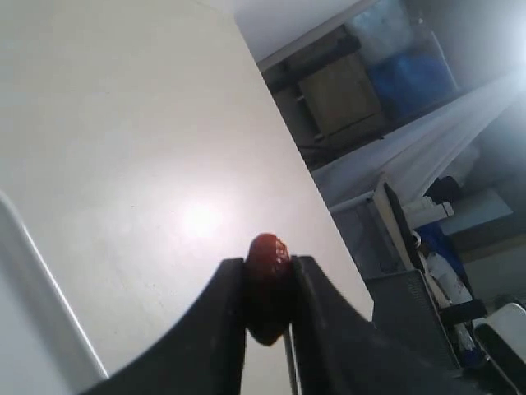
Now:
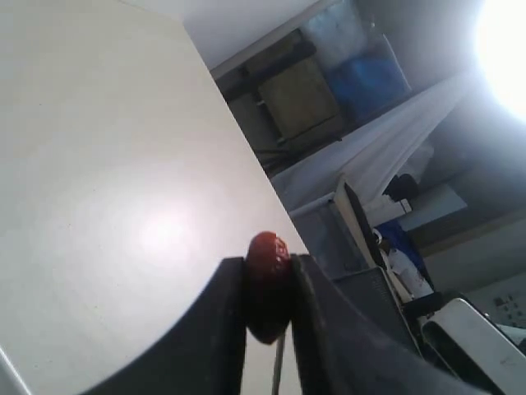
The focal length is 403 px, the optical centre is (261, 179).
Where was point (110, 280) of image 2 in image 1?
[165, 261]
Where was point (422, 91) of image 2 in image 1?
[471, 91]
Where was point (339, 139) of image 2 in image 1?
[381, 137]
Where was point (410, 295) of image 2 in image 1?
[448, 300]
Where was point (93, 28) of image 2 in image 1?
[152, 22]
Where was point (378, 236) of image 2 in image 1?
[417, 239]
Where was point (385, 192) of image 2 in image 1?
[426, 194]
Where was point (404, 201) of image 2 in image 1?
[447, 204]
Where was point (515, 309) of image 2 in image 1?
out of view
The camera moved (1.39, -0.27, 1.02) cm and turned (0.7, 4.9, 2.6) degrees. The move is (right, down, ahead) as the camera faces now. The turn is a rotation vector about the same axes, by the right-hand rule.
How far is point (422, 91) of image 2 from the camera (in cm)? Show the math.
In image 1: (471, 91)
Lens distortion: small
Corrected for the turn = (471, 91) rotated by (-0.7, -4.9, -2.6) degrees = (425, 91)
Parallax in x = 425 - 422 = 3 px, too small to triangulate
Depth by eye ~ 218.9 cm
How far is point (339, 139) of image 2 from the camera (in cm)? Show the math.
In image 1: (381, 137)
Lens distortion: small
Corrected for the turn = (381, 137) rotated by (-0.7, -4.9, -2.6) degrees = (342, 138)
Parallax in x = 342 - 339 = 3 px, too small to triangulate
Depth by eye ~ 234.1 cm
